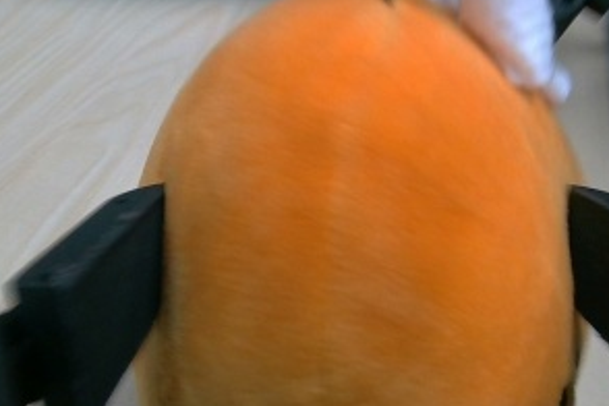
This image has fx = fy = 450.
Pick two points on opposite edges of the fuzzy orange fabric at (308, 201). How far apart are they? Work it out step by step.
Real span ≈ 7.8 cm
Endpoints: (166, 201), (564, 201)
Span in the image = 564 - 166 = 398 px
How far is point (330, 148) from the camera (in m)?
0.075
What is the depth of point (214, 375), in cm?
7.4
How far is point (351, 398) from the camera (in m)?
0.069
